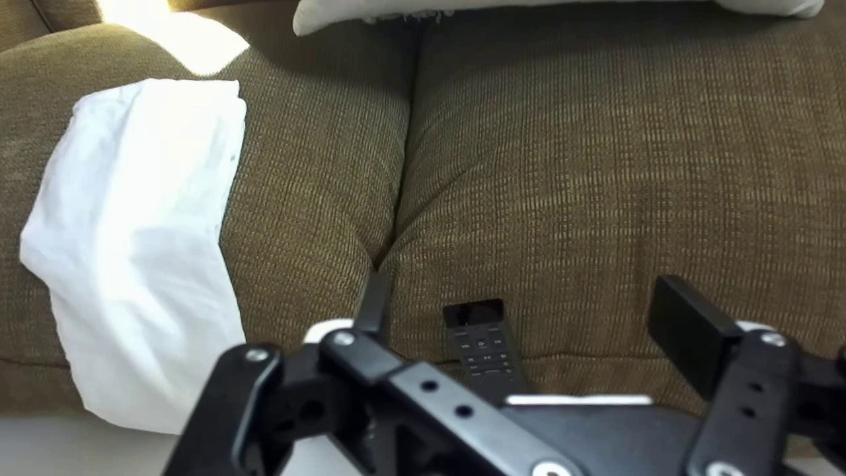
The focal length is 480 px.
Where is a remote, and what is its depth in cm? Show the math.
Location: (486, 344)
Endpoints: (460, 359), (513, 342)
Size in the image = sqrt((513 - 460)^2 + (359 - 342)^2) = 56 px
True size ≈ 4.4 cm
Distance from the camera = focal length * true size / size in the image = 480 * 4.4 / 56 = 37.7 cm
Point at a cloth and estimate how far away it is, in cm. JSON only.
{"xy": [153, 250], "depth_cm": 39.3}
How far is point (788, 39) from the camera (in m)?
0.416
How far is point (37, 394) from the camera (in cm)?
46.4
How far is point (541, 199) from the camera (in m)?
0.388
